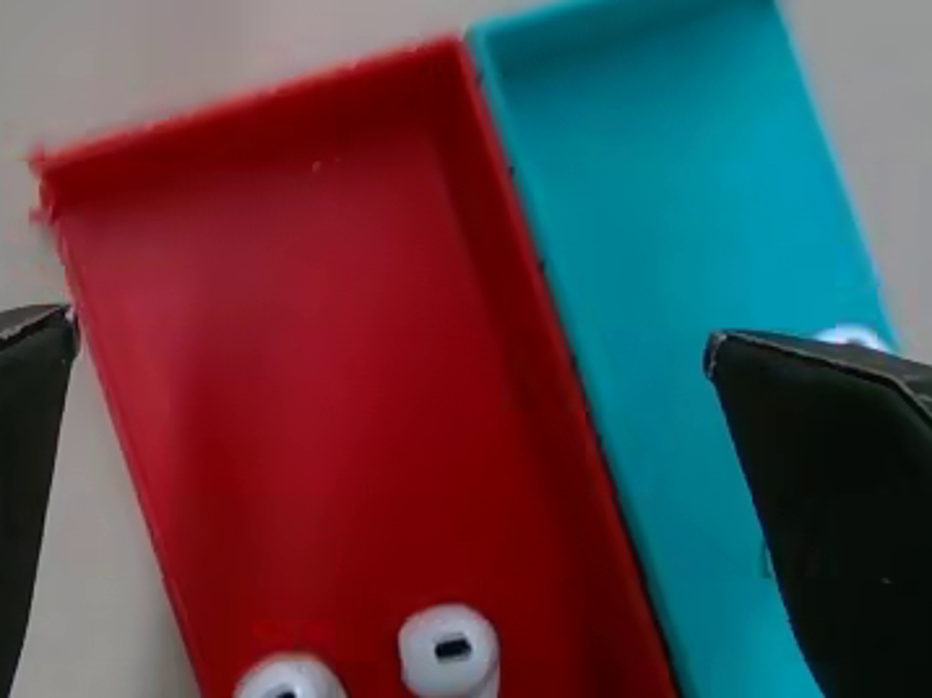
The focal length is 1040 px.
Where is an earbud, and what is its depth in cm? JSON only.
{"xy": [449, 644], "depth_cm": 17.2}
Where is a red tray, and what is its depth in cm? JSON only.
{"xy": [321, 326], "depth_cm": 17.5}
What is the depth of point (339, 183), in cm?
17.7
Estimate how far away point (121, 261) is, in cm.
17.2
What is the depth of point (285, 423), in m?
0.173
